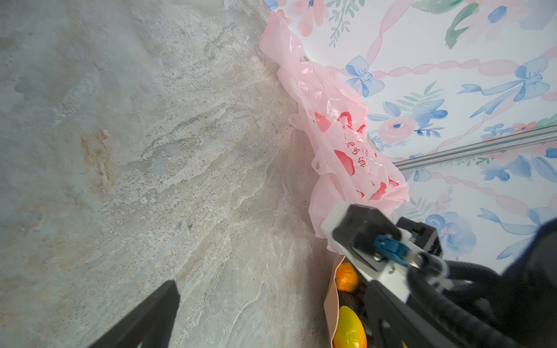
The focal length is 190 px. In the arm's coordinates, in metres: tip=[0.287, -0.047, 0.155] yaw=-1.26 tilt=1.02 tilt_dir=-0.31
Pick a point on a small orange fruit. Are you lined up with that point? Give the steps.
Small orange fruit: pixel (346, 277)
Where the gripper would land if lowered vertically: (171, 267)
Gap right in the picture: about 0.272 m
Gap up in the picture: about -0.031 m
Picture right, in the arm's axes = (cos(yaw), sin(yaw)) = (cos(-1.26), sin(-1.26)) = (0.306, -0.952)
Picture up, in the arm's axes = (-sin(yaw), cos(yaw)) = (0.952, 0.306)
Move = gap right * picture right + gap up * picture up = 0.272 * (0.306, -0.952) + (-0.031) * (0.952, 0.306) = (0.054, -0.268) m
Goal = tip + move = (0.287, -0.047) + (0.054, -0.268) = (0.341, -0.315) m
Length of the move = sqrt(0.054^2 + (-0.268)^2) = 0.273 m
Lined up (within 0.02 m)? 0.273 >= 0.02, so no
